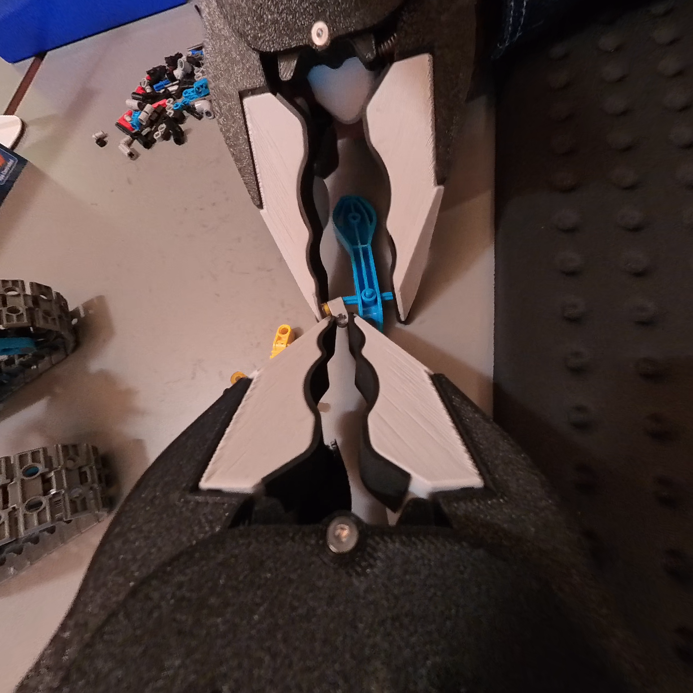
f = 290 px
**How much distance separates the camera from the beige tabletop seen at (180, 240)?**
8.5 in.

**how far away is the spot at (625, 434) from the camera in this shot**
4.2 in.

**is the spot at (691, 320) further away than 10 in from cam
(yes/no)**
No.

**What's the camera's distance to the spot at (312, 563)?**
1.9 in.

